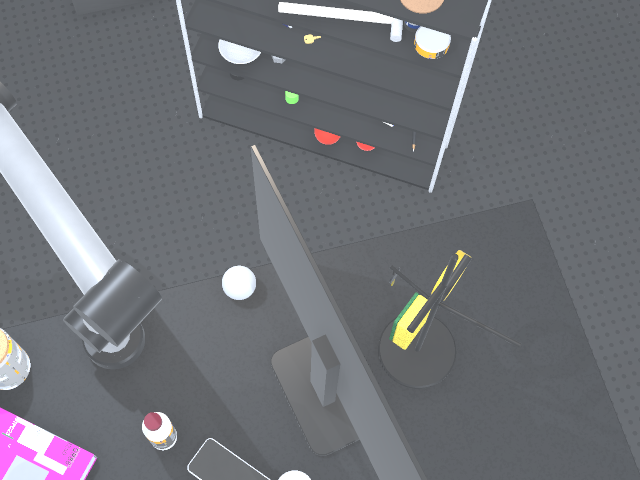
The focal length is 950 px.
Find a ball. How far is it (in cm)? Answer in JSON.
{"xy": [239, 282], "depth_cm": 181.6}
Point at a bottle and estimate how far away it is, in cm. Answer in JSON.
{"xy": [159, 430], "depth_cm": 164.9}
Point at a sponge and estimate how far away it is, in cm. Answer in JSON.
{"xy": [405, 321], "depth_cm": 147.3}
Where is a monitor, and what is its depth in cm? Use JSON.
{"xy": [328, 353], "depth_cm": 154.3}
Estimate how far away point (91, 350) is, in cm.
179.0
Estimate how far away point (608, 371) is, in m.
2.646
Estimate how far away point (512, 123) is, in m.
2.942
